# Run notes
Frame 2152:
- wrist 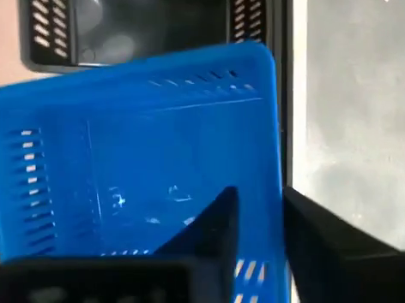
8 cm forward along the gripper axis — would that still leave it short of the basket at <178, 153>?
nope
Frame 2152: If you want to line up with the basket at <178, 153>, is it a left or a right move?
left
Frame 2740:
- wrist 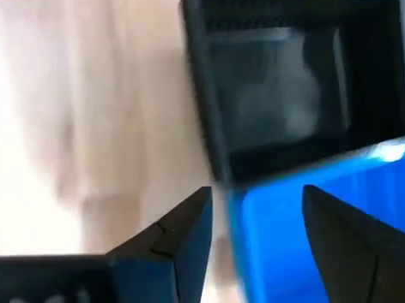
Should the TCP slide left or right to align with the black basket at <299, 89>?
right
